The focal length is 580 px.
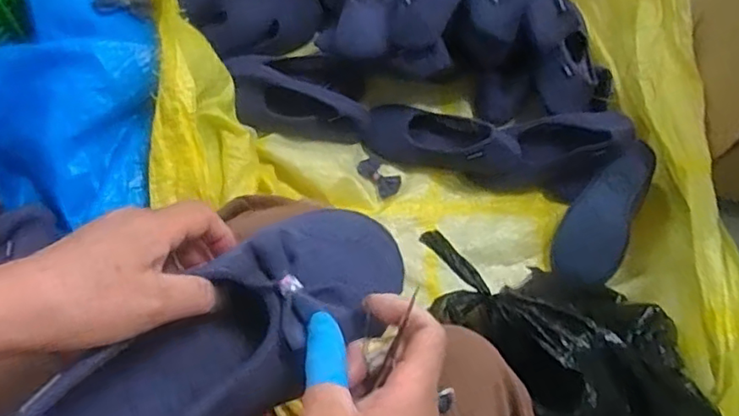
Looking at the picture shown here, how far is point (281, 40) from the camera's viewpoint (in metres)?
1.010

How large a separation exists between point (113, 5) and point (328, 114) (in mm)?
336

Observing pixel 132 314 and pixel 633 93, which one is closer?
pixel 132 314

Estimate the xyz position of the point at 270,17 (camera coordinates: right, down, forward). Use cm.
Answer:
(-17.0, -32.6, 99.8)

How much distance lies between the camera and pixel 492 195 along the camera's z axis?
0.937m

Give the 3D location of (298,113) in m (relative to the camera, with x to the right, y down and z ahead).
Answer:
(-0.113, -0.149, 0.923)

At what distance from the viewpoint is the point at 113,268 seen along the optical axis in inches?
11.56

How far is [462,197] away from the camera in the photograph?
3.088 ft

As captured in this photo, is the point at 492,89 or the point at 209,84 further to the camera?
the point at 492,89

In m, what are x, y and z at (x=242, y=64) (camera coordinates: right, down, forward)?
(-0.212, -0.239, 0.973)

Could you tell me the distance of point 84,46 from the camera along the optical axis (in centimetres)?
74.1

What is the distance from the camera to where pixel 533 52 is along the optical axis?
901 millimetres

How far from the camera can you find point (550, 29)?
0.894m

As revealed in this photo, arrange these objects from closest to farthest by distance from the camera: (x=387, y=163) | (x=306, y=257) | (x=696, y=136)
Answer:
1. (x=306, y=257)
2. (x=696, y=136)
3. (x=387, y=163)

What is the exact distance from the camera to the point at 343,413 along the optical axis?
0.275 metres

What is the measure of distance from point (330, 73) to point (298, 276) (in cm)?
72.0

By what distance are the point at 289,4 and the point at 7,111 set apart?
18.64 inches

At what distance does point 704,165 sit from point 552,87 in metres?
0.242

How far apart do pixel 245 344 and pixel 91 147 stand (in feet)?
1.763

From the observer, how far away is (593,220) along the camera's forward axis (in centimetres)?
90.0

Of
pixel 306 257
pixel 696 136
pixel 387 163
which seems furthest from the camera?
pixel 387 163

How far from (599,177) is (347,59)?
0.441 metres
